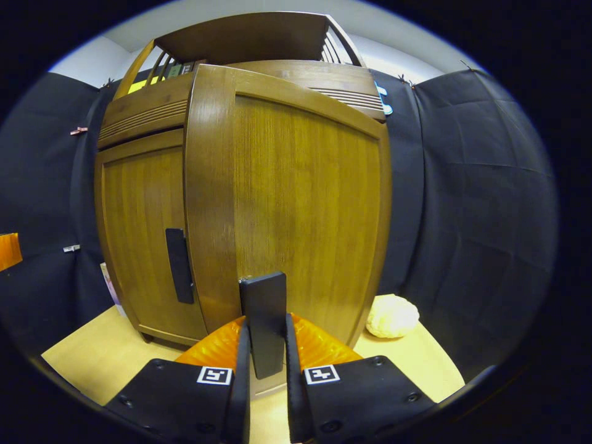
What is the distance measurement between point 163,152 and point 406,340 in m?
0.809

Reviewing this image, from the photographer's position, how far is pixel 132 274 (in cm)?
27.9

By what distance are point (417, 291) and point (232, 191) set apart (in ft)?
4.014

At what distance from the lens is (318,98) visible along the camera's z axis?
0.511ft

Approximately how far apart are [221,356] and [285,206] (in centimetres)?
12.6

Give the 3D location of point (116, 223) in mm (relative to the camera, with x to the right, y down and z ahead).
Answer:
(-328, 0, 253)

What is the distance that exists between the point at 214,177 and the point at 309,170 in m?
0.085

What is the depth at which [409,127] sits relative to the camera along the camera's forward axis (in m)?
0.877

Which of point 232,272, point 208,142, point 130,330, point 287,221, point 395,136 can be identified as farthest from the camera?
point 395,136

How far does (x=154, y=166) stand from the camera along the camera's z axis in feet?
0.803

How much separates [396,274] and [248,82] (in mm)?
1202

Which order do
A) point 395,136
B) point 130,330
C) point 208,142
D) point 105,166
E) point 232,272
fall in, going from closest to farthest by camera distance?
point 208,142 → point 232,272 → point 105,166 → point 130,330 → point 395,136

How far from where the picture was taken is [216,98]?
0.100 m

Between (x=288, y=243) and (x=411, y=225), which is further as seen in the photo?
(x=411, y=225)

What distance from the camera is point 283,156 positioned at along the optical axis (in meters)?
0.147

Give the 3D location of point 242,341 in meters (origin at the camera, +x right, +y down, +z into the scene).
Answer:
(-0.028, 0.078, 0.090)

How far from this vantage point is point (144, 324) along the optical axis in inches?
12.73

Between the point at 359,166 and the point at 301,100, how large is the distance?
0.360 ft

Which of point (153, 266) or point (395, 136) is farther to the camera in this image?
point (395, 136)

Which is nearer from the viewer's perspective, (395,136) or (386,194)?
(386,194)

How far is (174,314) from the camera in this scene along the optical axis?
31.2 cm

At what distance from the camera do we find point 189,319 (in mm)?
317

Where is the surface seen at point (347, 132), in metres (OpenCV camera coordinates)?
(0.060, -0.111, 0.193)
